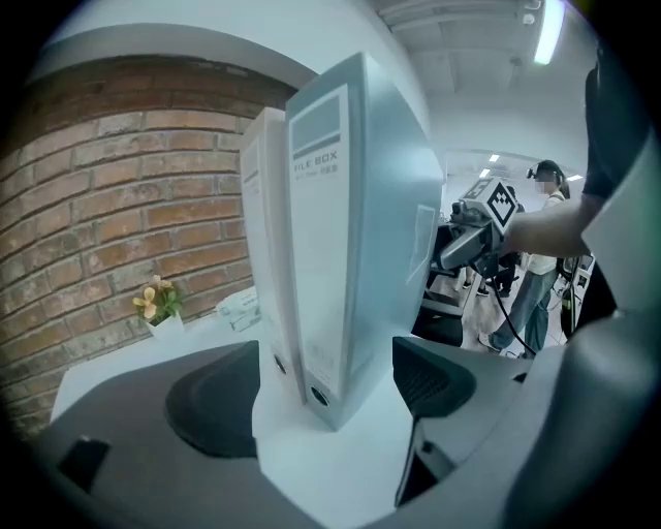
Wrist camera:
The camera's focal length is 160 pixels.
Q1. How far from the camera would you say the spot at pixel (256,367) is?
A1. 74 mm

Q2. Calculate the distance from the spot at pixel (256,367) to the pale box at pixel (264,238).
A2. 79 mm

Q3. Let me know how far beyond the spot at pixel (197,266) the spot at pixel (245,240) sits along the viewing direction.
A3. 86 mm

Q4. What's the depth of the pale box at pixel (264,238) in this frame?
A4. 98 mm

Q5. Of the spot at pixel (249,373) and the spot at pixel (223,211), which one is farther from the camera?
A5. The spot at pixel (223,211)

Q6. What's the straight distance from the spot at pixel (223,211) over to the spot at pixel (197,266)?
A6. 156 mm

